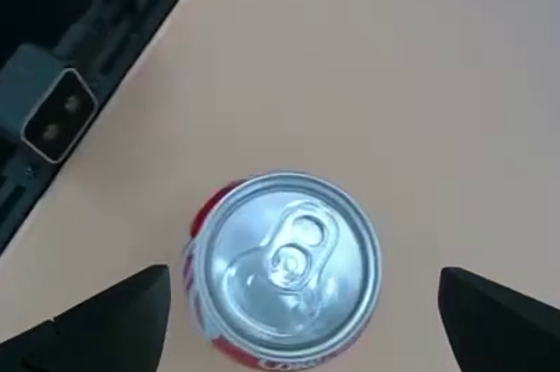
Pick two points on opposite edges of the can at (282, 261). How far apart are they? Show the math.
True size ~ 5.7 cm
Edges: (282, 172), (282, 371)
Apparent size = 371 - 172 = 199 px
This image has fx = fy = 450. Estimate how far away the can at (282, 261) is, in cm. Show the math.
Depth = focal length * true size / apparent size = 450 * 5.7 / 199 = 12.9 cm
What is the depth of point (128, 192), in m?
0.25
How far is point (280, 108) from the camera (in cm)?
27.0
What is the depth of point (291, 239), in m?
0.13
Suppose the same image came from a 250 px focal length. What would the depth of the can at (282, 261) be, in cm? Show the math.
Depth = focal length * true size / apparent size = 250 * 5.7 / 199 = 7.2 cm
